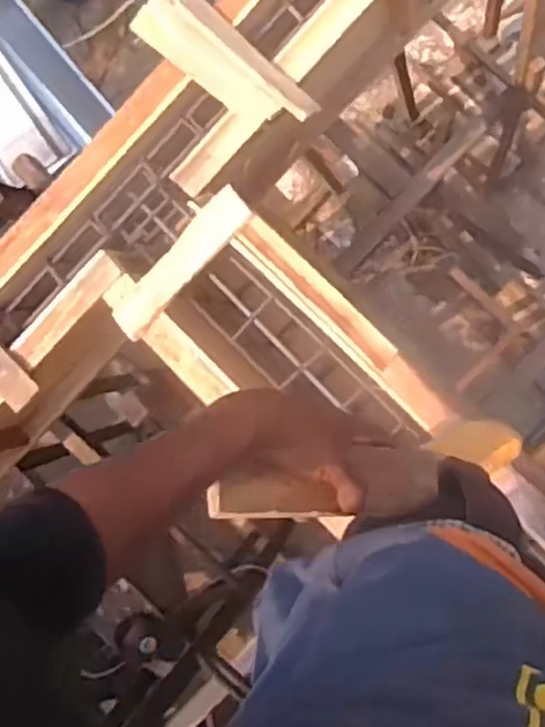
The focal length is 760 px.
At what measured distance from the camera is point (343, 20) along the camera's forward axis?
1.38 meters

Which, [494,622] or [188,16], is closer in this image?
[494,622]

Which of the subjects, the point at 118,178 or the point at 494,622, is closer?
the point at 494,622

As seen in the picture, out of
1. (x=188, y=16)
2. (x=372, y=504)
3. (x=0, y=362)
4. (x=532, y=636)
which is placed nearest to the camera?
(x=532, y=636)

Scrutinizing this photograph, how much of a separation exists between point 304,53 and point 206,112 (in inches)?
8.73

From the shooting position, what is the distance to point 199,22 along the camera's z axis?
1386 mm

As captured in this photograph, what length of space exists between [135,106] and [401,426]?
0.81 metres

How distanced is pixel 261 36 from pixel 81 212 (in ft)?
1.63

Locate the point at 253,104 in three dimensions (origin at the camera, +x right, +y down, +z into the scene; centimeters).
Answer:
(-3.7, -48.6, 138.6)

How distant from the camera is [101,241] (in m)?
1.54

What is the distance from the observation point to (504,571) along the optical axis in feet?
1.75

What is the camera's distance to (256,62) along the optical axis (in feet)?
4.51

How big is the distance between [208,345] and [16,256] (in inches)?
16.93

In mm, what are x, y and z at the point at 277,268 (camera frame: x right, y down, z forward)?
(10, -185, 1459)

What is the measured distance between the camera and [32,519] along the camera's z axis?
0.45m

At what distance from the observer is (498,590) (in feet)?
1.71

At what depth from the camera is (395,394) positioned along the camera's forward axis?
1.42m

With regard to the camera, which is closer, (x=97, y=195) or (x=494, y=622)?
(x=494, y=622)

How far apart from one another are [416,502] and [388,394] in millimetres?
798

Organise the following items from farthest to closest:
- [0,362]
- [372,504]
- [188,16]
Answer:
[0,362] > [188,16] > [372,504]

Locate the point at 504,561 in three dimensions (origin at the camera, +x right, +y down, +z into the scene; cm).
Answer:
(16.5, 14.0, 54.3)

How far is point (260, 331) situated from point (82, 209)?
430mm

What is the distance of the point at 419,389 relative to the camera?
1.40 metres
